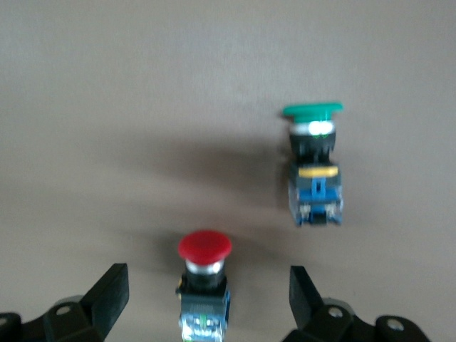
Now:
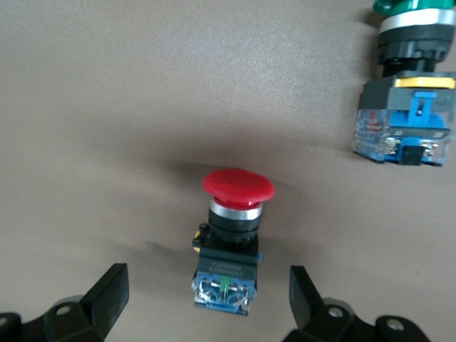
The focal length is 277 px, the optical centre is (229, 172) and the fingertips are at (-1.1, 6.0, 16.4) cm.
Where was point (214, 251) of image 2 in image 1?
[192, 296]
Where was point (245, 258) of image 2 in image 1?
[215, 299]
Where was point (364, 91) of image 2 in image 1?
[289, 167]
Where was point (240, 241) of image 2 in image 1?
[210, 287]
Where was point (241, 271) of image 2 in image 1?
[213, 309]
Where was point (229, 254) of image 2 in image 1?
[203, 297]
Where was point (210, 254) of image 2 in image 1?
[189, 298]
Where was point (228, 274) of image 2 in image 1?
[204, 312]
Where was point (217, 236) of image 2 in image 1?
[193, 285]
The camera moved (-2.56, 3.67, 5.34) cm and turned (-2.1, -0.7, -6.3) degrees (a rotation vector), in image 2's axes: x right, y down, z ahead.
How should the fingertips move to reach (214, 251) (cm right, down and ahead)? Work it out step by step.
Match in image 1: (192, 296)
Lens distortion: small
Corrected for the turn = (192, 296) rotated by (2.1, 0.7, 6.3) degrees = (183, 279)
Disparity in x = 183 - 214 = -31 px
Pixels from centre = 183 - 229 = -46 px
Depth = (focal length * move right - pixels from centre * move ahead) / disparity = (277 * (-2.56) - (-46) * 5.34) / (-31) = (-709.12 - (-245.64)) / (-31) = -463.48 / (-31) = 15.0 cm
Right of the camera = (x - centre x) * depth / focal length = (214 - 229) * 15.0 / 277 = -0.8 cm
Down from the camera = (y - centre y) * depth / focal length = (251 - 172) * 15.0 / 277 = 4.3 cm
Offset = (right, down, depth) - fingertips = (-0.8, 4.3, 15.0) - (-1.1, 6.0, 16.4) = (0.3, -1.7, -1.4) cm
Would the fingertips close on that exact spot? no
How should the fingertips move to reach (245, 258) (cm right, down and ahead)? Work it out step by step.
Match in image 1: (215, 299)
Lens distortion: small
Corrected for the turn = (215, 299) rotated by (2.1, 0.7, 6.3) degrees = (206, 285)
Disparity in x = 206 - 245 = -39 px
Pixels from centre = 206 - 229 = -23 px
Depth = (focal length * move right - pixels from centre * move ahead) / disparity = (277 * (-2.56) - (-23) * 5.34) / (-39) = (-709.12 - (-122.82)) / (-39) = -586.3 / (-39) = 15.0 cm
Right of the camera = (x - centre x) * depth / focal length = (245 - 229) * 15.0 / 277 = 0.9 cm
Down from the camera = (y - centre y) * depth / focal length = (258 - 172) * 15.0 / 277 = 4.7 cm
Offset = (right, down, depth) - fingertips = (0.9, 4.7, 15.0) - (-1.1, 6.0, 16.4) = (2.0, -1.3, -1.4) cm
Would the fingertips close on that exact spot? maybe
